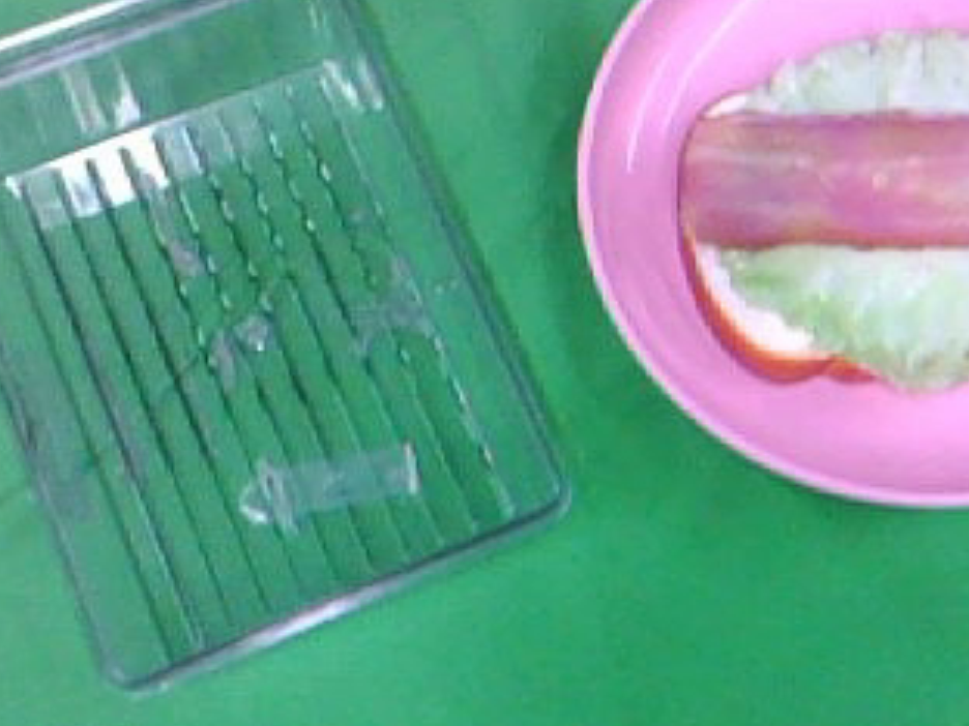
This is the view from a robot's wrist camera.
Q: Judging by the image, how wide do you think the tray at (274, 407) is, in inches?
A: 5.8 inches
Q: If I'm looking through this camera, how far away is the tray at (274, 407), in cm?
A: 47.3 centimeters
